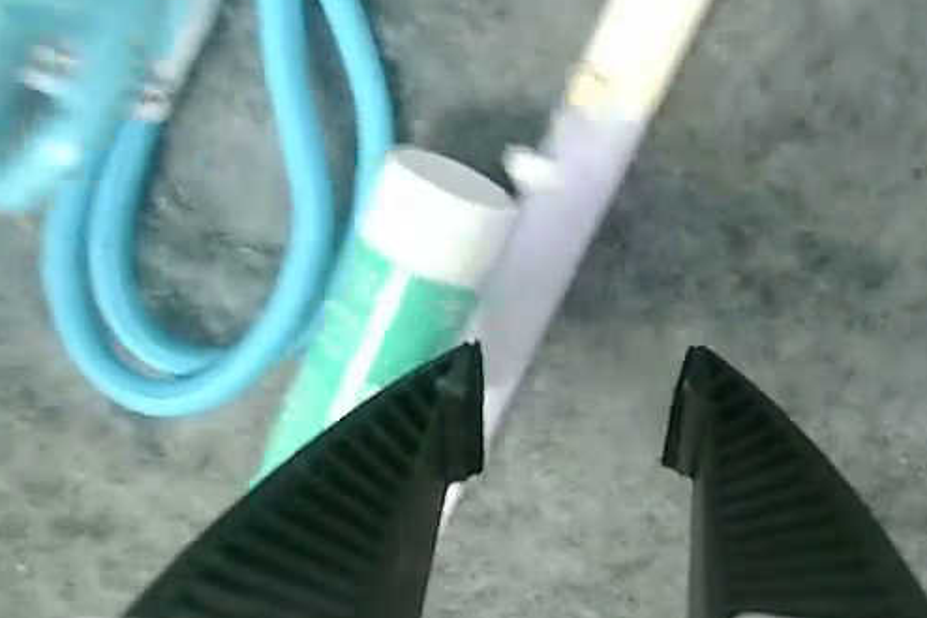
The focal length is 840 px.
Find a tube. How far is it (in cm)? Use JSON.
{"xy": [374, 309], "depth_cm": 12.3}
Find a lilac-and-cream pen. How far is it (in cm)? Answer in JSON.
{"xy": [562, 213], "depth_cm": 13.4}
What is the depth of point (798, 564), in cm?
8.8
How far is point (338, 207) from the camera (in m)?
0.135
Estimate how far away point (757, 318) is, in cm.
13.8
